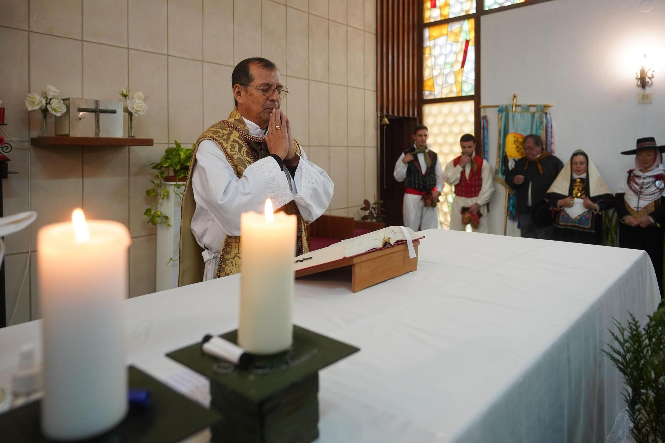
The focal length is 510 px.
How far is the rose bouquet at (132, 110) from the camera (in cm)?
389.6
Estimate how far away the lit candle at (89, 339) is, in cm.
46.2
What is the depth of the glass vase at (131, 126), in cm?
391.2
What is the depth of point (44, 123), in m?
3.54
